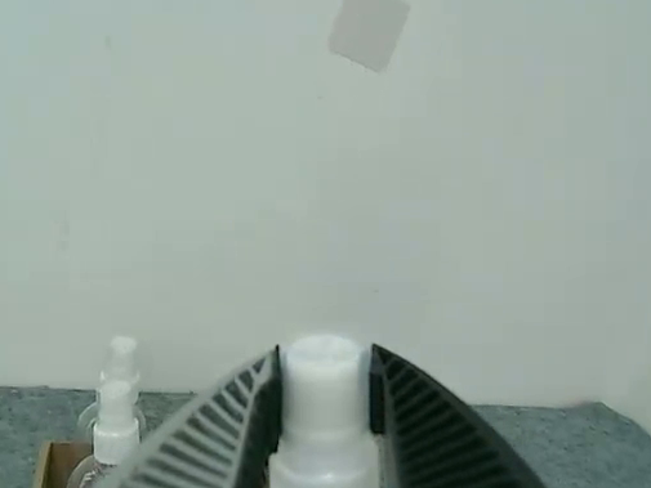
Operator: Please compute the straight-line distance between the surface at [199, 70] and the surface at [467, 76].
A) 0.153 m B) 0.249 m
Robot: B)
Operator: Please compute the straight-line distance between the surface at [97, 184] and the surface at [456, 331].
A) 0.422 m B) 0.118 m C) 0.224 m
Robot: A)
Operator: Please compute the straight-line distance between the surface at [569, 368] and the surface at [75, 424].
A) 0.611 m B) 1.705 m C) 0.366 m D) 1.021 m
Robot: A)
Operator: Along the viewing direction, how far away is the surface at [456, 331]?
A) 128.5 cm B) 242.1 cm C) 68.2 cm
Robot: C)
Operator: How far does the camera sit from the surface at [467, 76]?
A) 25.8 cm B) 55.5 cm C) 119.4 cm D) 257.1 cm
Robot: B)
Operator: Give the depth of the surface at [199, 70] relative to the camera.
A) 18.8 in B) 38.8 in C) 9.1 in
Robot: A)
